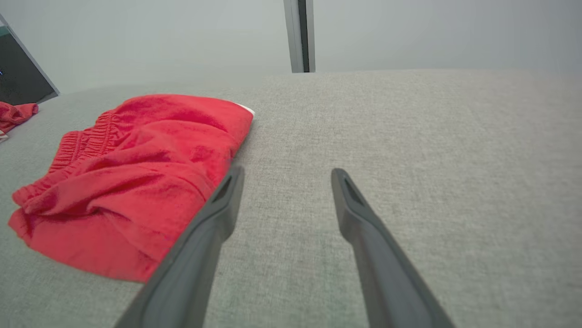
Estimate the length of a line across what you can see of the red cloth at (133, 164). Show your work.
Real span ≈ 15.6 cm
Edges: (61, 262), (186, 95)
Span in the image = √((186 - 61)² + (262 - 95)²) = 209 px
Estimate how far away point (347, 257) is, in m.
0.130
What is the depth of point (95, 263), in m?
0.138
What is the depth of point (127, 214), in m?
0.130
